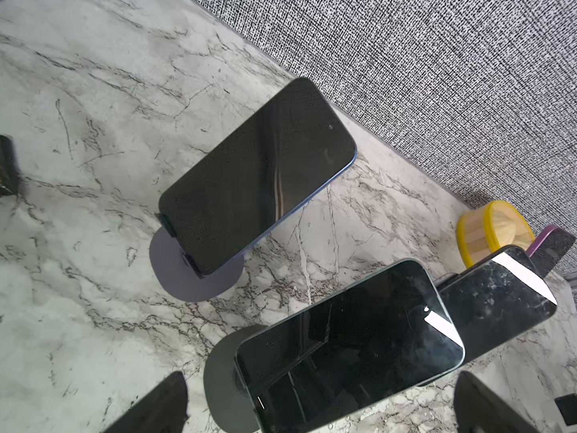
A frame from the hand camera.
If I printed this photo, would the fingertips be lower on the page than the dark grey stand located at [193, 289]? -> Yes.
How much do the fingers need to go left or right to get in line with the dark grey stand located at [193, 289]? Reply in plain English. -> Relative to the jaws, the side-to-side position of the dark grey stand located at [193, 289] is 113 millimetres to the left.
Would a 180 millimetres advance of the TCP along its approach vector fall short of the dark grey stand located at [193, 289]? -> no
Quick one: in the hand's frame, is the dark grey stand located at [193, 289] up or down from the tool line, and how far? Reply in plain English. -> The up/down offset of the dark grey stand located at [193, 289] from the tool axis, in the gripper's own frame, is 70 millimetres down.
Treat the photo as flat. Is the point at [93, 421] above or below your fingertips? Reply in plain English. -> The point at [93, 421] appears below the fingertips in the photo.
